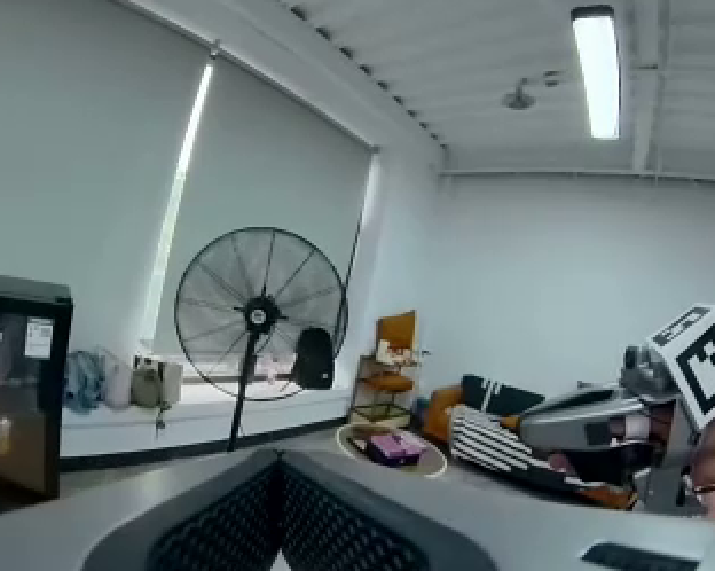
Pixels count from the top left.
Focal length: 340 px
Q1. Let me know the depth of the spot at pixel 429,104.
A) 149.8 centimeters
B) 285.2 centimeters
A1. B)

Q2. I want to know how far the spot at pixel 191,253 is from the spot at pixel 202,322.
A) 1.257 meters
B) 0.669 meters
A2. B)

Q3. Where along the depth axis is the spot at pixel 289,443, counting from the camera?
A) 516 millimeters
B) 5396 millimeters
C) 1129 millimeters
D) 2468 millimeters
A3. D)

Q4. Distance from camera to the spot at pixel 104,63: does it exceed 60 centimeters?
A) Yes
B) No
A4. A)

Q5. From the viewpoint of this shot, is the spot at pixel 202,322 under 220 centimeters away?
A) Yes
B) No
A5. A)

